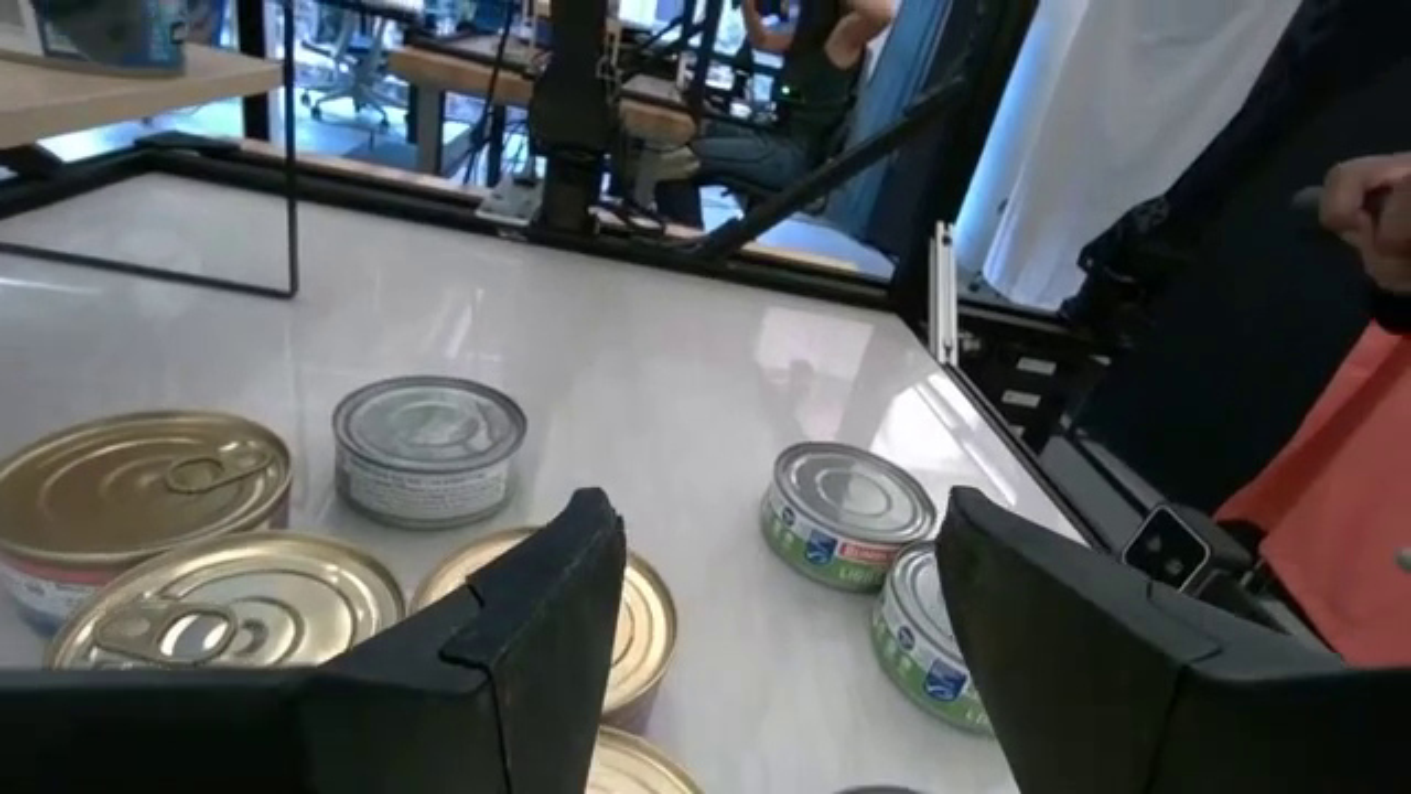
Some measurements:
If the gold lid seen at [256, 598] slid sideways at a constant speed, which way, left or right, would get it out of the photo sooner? left
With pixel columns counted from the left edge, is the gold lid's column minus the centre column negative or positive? negative
